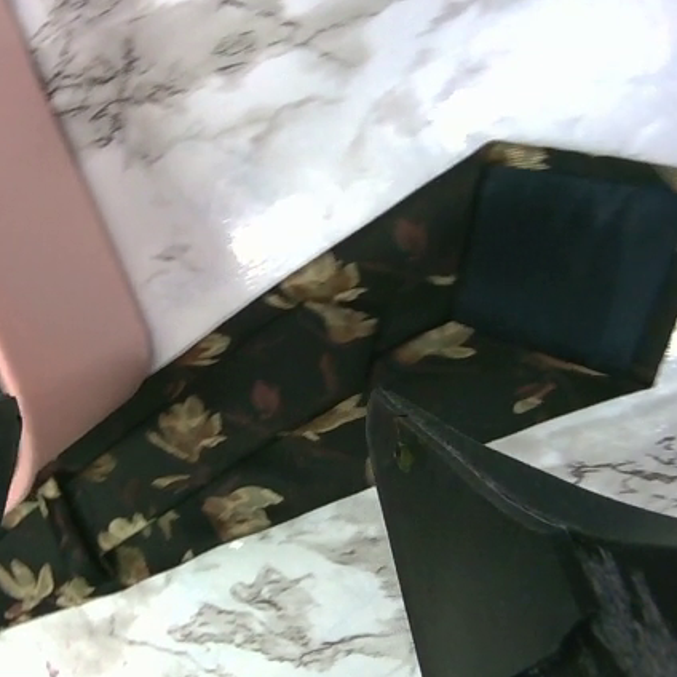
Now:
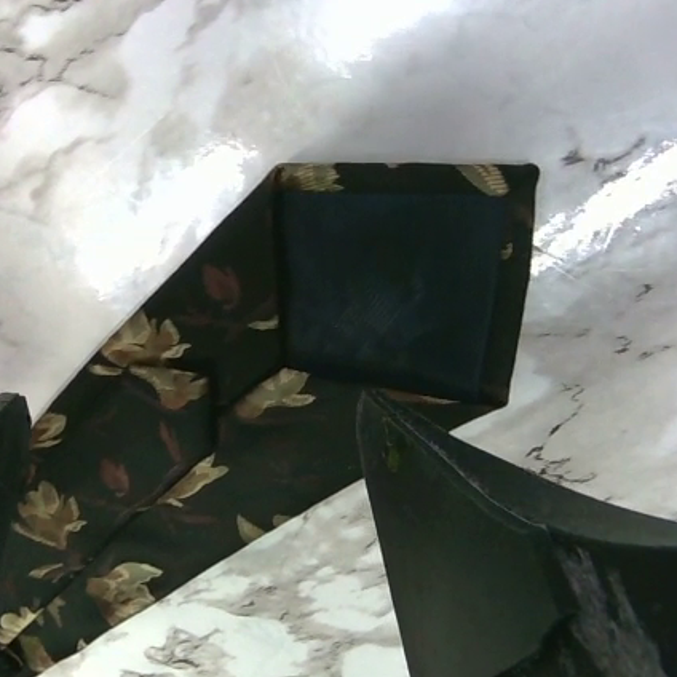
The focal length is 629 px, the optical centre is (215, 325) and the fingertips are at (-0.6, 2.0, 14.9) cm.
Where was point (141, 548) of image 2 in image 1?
[267, 474]
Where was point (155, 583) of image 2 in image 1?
[273, 509]
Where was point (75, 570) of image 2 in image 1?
[200, 484]
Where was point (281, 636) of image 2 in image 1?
[372, 590]
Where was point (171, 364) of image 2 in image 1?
[344, 305]
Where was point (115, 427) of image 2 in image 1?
[278, 353]
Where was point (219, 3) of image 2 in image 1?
[466, 2]
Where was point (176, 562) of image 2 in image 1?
[299, 492]
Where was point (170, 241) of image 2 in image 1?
[371, 195]
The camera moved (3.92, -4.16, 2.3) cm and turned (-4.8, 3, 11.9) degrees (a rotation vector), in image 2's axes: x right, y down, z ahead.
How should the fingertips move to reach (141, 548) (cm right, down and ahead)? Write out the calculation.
Match in image 1: (267, 474)
Lens distortion: small
Without the rotation = (267, 474) rotated by (4.8, -3, -11.9) degrees = (257, 409)
Disparity in y = 409 - 548 = -139 px
Pixels from centre = 409 - 325 = 84 px
Depth = (focal length * move down - pixels from centre * move ahead) / disparity = (629 * (-4.16) - 84 * 2.3) / (-139) = (-2616.64 - 193.2) / (-139) = -2809.84 / (-139) = 20.2 cm
Right of the camera = (x - centre x) * depth / focal length = (141 - 215) * 20.2 / 629 = -2.4 cm
Down from the camera = (y - centre y) * depth / focal length = (548 - 325) * 20.2 / 629 = 7.2 cm
Offset = (right, down, depth) - fingertips = (-2.4, 7.2, 20.2) - (-0.6, 2.0, 14.9) = (-1.8, 5.2, 5.3) cm
Would closing now pinch that exact spot? no
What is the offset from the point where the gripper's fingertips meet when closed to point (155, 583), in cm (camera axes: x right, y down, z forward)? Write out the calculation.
Match in image 1: (273, 509)
Lens distortion: small
Without the rotation = (273, 509) rotated by (4.8, -3, -11.9) degrees = (270, 441)
Disparity in y = 441 - 583 = -142 px
Pixels from centre = 441 - 325 = 116 px
Depth = (focal length * move down - pixels from centre * move ahead) / disparity = (629 * (-4.16) - 116 * 2.3) / (-142) = (-2616.64 - 266.8) / (-142) = -2883.44 / (-142) = 20.3 cm
Right of the camera = (x - centre x) * depth / focal length = (155 - 215) * 20.3 / 629 = -1.9 cm
Down from the camera = (y - centre y) * depth / focal length = (583 - 325) * 20.3 / 629 = 8.3 cm
Offset = (right, down, depth) - fingertips = (-1.9, 8.3, 20.3) - (-0.6, 2.0, 14.9) = (-1.3, 6.3, 5.4) cm
Would closing now pinch that exact spot? no
